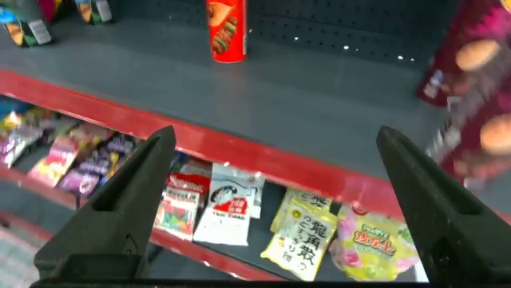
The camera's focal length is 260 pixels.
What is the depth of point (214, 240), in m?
0.665
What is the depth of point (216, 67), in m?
0.463
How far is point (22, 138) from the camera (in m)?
0.873
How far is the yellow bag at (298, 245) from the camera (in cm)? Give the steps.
Physical span ~ 18.2 cm
Opposite edges: (286, 269), (319, 208)
Span in pixels = sqrt((319 - 286)**2 + (269 - 208)**2) = 69 px
Depth = focal length * physical span / span in pixels = 260 * 18.2 / 69 = 68.6 cm
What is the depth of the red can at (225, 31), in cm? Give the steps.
Physical span ~ 6.2 cm
Opposite edges: (209, 31), (246, 31)
Span in pixels = 246 - 209 = 37 px
Depth = focal length * physical span / span in pixels = 260 * 6.2 / 37 = 43.6 cm
